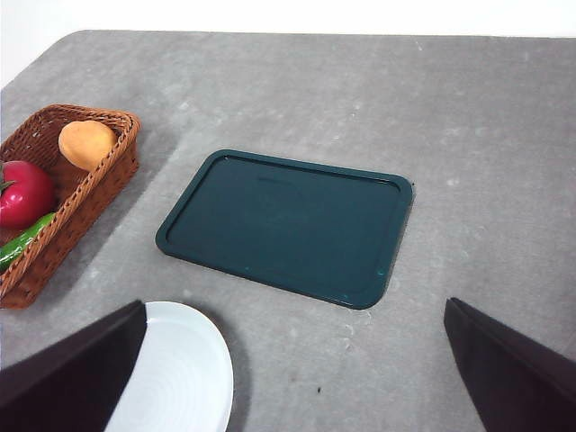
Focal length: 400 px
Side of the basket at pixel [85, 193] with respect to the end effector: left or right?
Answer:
left
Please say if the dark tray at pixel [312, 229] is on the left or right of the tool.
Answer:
right
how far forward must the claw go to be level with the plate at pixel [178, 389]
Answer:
~177 millimetres
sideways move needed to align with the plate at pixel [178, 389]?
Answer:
104 millimetres left
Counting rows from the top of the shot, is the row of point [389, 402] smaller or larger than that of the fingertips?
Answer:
larger
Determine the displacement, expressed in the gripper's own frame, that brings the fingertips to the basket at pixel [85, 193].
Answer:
237 millimetres left; 72 millimetres down; 335 millimetres forward
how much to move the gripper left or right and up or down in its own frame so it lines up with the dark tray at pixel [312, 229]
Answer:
18 millimetres right; 99 millimetres down
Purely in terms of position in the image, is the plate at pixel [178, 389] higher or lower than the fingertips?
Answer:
lower
